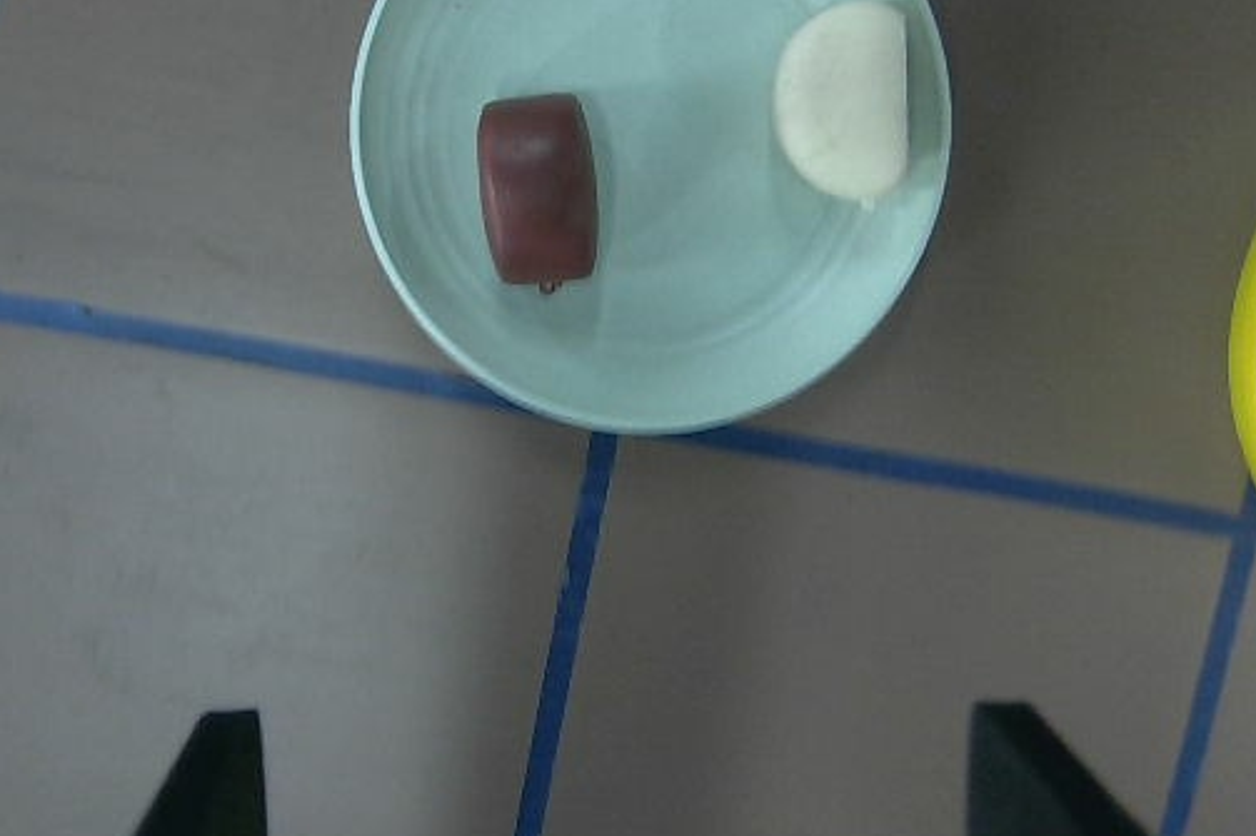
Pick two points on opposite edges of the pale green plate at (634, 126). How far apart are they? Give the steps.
True size ≈ 20.4 cm
Opposite edges: (353, 126), (950, 126)
Size in the image = 950 - 353 = 597 px
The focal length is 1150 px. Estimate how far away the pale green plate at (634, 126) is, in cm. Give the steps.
Depth = focal length × true size / size in the image = 1150 × 20.4 / 597 = 39.3 cm
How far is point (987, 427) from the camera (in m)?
0.431
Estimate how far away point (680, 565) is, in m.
0.436
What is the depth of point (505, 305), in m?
0.408
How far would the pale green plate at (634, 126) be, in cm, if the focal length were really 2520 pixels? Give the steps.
Depth = focal length × true size / size in the image = 2520 × 20.4 / 597 = 86.1 cm
